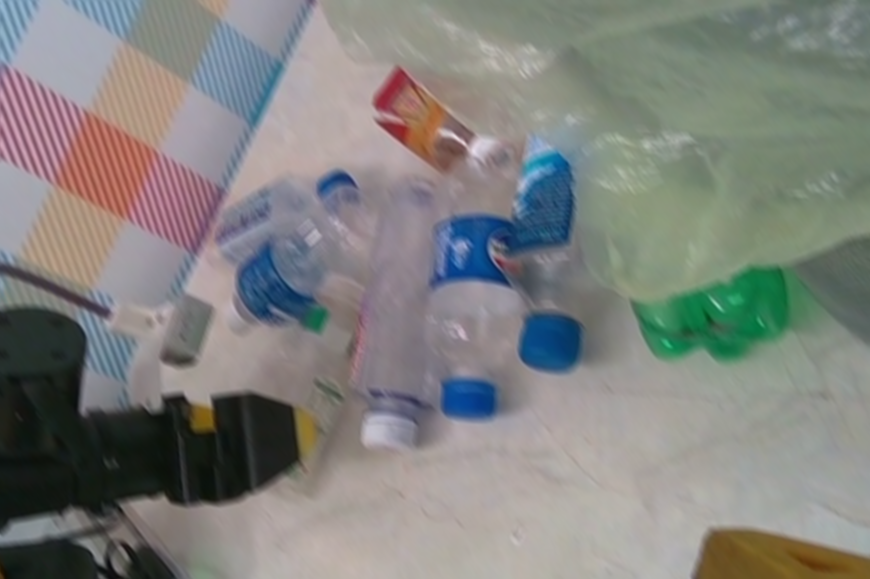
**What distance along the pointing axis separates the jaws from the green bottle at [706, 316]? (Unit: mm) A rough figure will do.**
197 millimetres

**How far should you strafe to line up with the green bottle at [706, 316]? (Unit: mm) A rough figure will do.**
right by 156 millimetres

